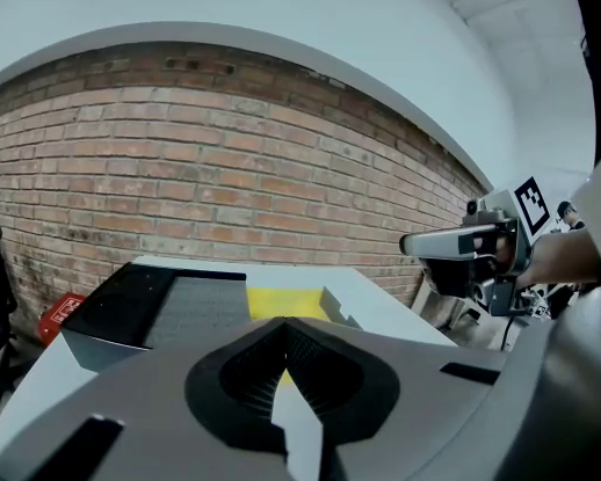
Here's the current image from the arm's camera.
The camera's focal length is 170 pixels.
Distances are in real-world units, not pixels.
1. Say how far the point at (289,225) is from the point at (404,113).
Around 64.1 cm.
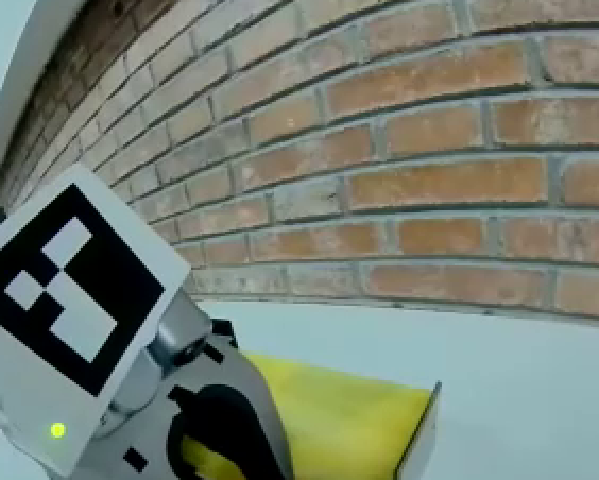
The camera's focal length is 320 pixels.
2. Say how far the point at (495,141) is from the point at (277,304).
Around 38.5 cm.
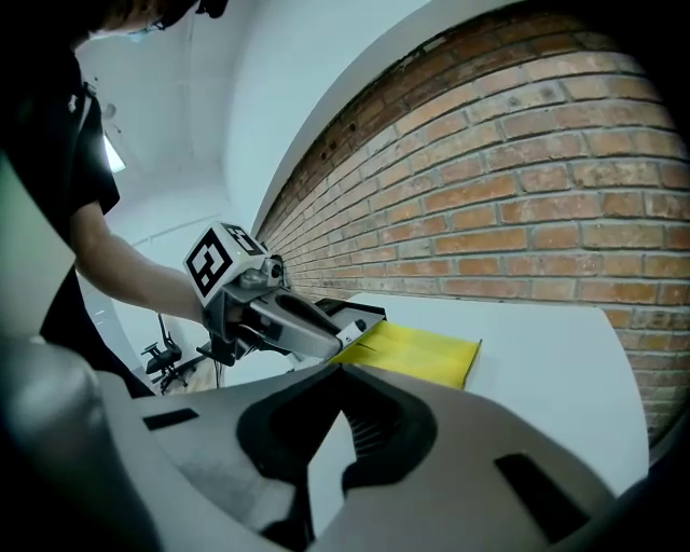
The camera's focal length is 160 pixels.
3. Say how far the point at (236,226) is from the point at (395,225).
Around 43.6 cm.
